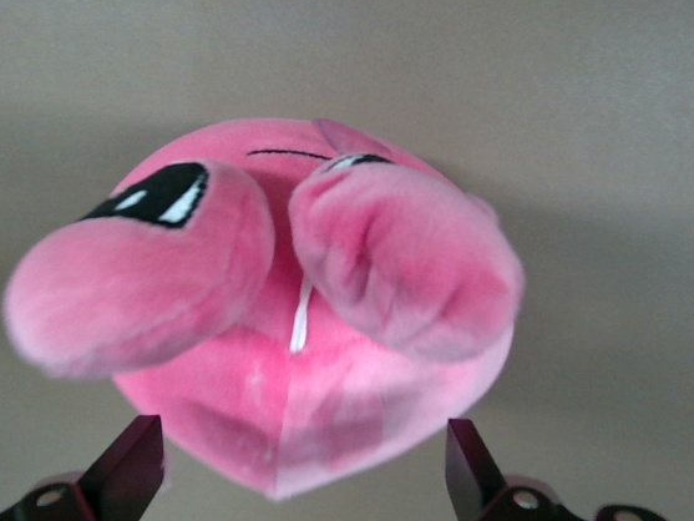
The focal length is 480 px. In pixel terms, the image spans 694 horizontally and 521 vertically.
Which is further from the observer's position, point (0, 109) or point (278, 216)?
point (0, 109)

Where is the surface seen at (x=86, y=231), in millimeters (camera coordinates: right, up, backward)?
(-51, 6, -93)

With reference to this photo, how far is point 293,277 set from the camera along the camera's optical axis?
0.122 metres

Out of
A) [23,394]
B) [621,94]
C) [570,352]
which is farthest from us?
[23,394]

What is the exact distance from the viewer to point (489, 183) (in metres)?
0.261

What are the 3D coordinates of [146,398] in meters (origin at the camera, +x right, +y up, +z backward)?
(-0.064, -0.044, -0.154)

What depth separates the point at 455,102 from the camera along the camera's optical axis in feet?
0.819

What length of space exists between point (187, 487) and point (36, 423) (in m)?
0.110

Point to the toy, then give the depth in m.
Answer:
(277, 317), 0.126 m

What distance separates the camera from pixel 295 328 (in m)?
0.127

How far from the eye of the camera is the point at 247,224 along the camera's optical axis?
0.102 m

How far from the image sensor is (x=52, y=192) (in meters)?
0.274

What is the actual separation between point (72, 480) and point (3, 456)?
29.1 cm

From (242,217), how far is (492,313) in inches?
2.14

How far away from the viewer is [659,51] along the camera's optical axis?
23.8cm

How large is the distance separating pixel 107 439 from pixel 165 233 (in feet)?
0.951

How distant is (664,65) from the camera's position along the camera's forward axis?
240 mm

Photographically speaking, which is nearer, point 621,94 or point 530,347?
point 621,94
